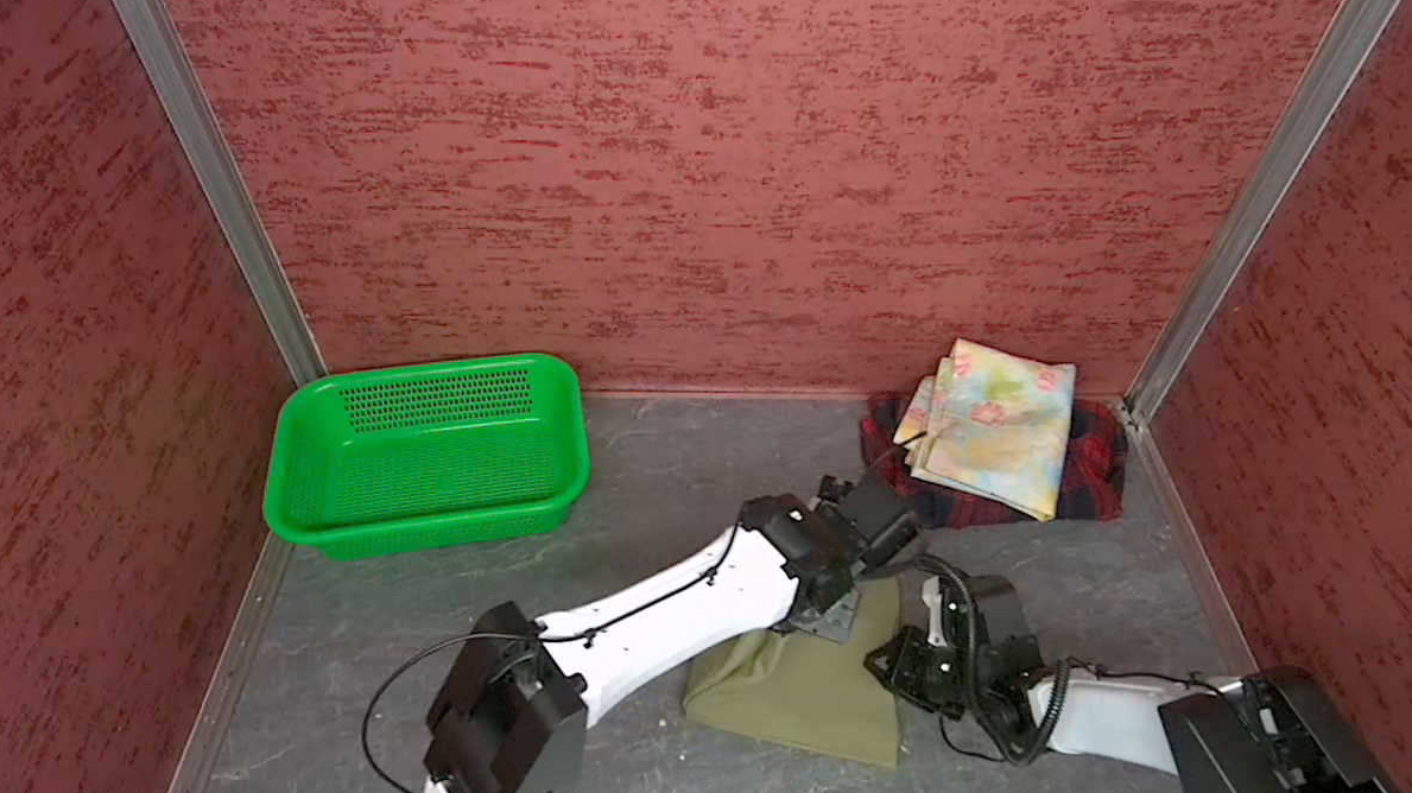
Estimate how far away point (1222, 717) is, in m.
0.498
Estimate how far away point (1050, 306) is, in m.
1.155
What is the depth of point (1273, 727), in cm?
53.3
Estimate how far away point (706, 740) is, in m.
0.918
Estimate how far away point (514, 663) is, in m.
0.545
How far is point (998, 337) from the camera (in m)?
1.193
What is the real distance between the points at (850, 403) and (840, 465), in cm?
12.1
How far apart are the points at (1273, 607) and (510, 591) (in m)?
0.901
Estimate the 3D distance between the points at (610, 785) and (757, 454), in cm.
48.8
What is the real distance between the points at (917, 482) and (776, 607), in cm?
51.9
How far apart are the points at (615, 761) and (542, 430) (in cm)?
47.6
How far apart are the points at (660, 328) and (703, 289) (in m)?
0.089
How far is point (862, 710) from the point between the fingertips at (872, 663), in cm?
8.1
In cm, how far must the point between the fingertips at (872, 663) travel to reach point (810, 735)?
12.1
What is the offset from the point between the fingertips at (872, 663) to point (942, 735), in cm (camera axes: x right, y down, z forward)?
4.3, 4.4, -12.5
